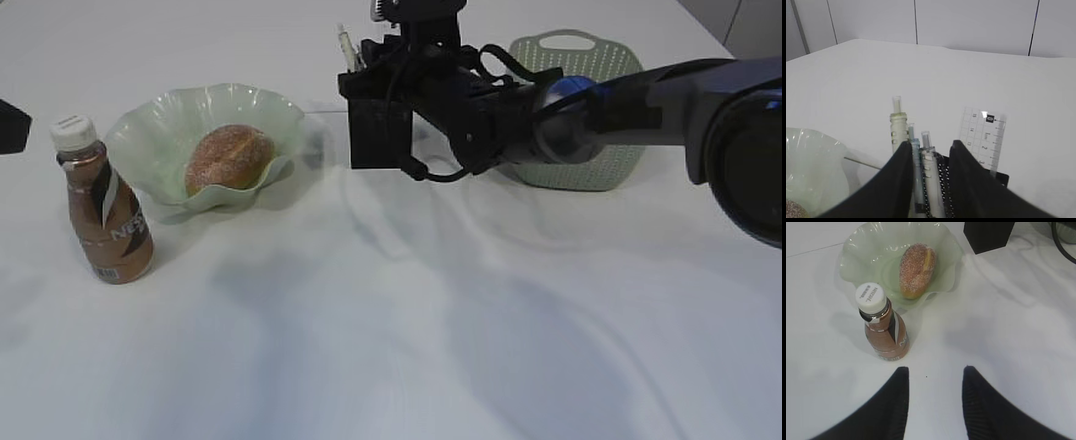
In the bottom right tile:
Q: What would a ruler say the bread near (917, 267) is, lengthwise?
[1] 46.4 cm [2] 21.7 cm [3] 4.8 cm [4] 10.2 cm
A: 4
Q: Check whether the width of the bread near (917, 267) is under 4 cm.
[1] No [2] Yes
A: 1
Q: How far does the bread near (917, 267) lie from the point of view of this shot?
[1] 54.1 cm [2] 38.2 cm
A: 2
